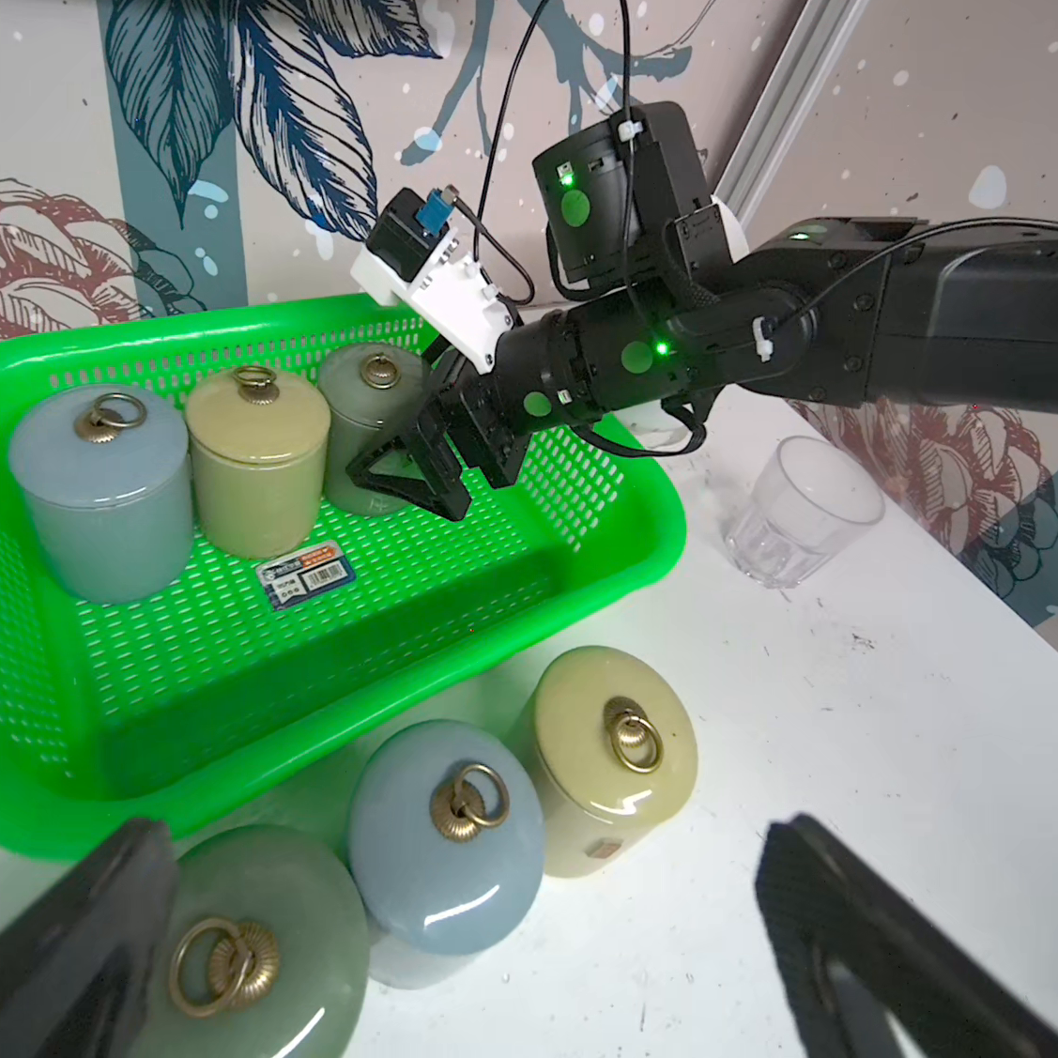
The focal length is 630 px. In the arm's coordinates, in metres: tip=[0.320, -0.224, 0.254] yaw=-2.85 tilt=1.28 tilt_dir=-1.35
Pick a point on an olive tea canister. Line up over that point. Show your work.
Olive tea canister: at (259, 414)
Where the gripper would land: (350, 1019)
Offset right in the picture ≈ -0.086 m
Offset up in the picture ≈ 0.243 m
Picture right, in the arm's axes = (cos(yaw), sin(yaw)) = (cos(-2.85), sin(-2.85)) = (-0.958, -0.287)
Picture up, in the arm's axes = (-sin(yaw), cos(yaw)) = (0.287, -0.958)
Move = offset right · picture right + offset up · picture up = -0.086 · (-0.958, -0.287) + 0.243 · (0.287, -0.958) = (0.152, -0.208) m
New position = tip + move = (0.320, -0.224) + (0.152, -0.208) = (0.472, -0.432) m
Distance to move = √(0.152² + (-0.208)²) = 0.258 m
Lined up before moving (within 0.02 m)? 0.258 ≥ 0.02, so no
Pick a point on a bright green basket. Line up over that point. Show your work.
Bright green basket: at (153, 708)
Where the gripper would land: (350, 1019)
Offset right in the picture ≈ -0.110 m
Offset up in the picture ≈ 0.127 m
Picture right, in the arm's axes = (cos(yaw), sin(yaw)) = (cos(-2.85), sin(-2.85)) = (-0.958, -0.287)
Picture up, in the arm's axes = (-sin(yaw), cos(yaw)) = (0.287, -0.958)
Move = offset right · picture right + offset up · picture up = -0.110 · (-0.958, -0.287) + 0.127 · (0.287, -0.958) = (0.142, -0.090) m
New position = tip + move = (0.320, -0.224) + (0.142, -0.090) = (0.462, -0.314) m
Distance to move = √(0.142² + (-0.090)²) = 0.168 m
Lined up before moving (within 0.02 m)? 0.168 ≥ 0.02, so no
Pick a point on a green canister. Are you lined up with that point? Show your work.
Green canister: at (372, 379)
Where the gripper would land: (350, 1019)
Offset right in the picture ≈ -0.029 m (as if seen from straight overhead; perspective puts the point's pixel right of the landing spot)
Offset up in the picture ≈ 0.290 m
Picture right, in the arm's axes = (cos(yaw), sin(yaw)) = (cos(-2.85), sin(-2.85)) = (-0.958, -0.287)
Picture up, in the arm's axes = (-sin(yaw), cos(yaw)) = (0.287, -0.958)
Move = offset right · picture right + offset up · picture up = -0.029 · (-0.958, -0.287) + 0.290 · (0.287, -0.958) = (0.111, -0.269) m
New position = tip + move = (0.320, -0.224) + (0.111, -0.269) = (0.431, -0.493) m
Distance to move = √(0.111² + (-0.269)²) = 0.291 m
Lined up (within 0.02 m)? 0.291 ≥ 0.02, so no
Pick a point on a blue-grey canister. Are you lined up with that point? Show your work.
Blue-grey canister: at (97, 453)
Where the gripper would land: (350, 1019)
Offset right in the picture ≈ -0.151 m
Offset up in the picture ≈ 0.197 m
Picture right, in the arm's axes = (cos(yaw), sin(yaw)) = (cos(-2.85), sin(-2.85)) = (-0.958, -0.287)
Picture up, in the arm's axes = (-sin(yaw), cos(yaw)) = (0.287, -0.958)
Move = offset right · picture right + offset up · picture up = -0.151 · (-0.958, -0.287) + 0.197 · (0.287, -0.958) = (0.201, -0.145) m
New position = tip + move = (0.320, -0.224) + (0.201, -0.145) = (0.521, -0.369) m
Distance to move = √(0.201² + (-0.145)²) = 0.248 m
Lined up (within 0.02 m)? 0.248 ≥ 0.02, so no
